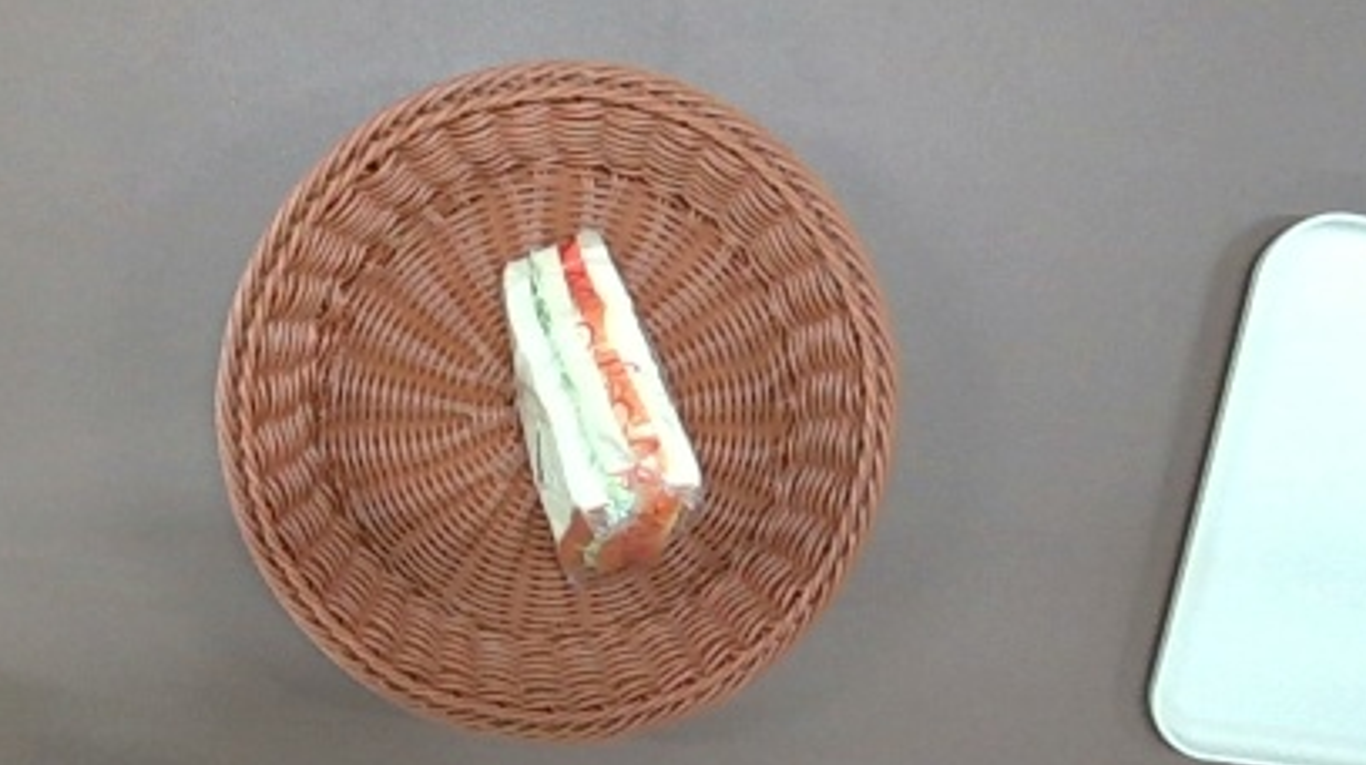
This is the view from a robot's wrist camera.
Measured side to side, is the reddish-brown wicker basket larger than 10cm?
yes
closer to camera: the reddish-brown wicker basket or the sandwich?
sandwich
